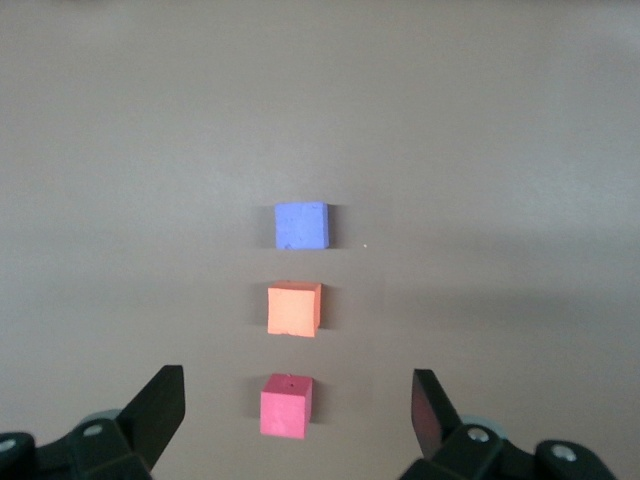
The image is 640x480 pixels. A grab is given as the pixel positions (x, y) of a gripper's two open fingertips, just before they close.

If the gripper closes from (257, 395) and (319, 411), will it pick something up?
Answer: Yes

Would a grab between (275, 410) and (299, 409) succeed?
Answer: No

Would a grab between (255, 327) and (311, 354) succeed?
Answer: No

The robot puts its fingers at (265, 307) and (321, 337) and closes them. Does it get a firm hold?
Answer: Yes

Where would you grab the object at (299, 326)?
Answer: [[266, 306], [325, 308]]

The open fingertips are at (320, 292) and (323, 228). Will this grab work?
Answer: No

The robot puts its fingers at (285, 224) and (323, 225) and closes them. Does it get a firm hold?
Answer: No

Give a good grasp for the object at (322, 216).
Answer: [[274, 225], [335, 225]]

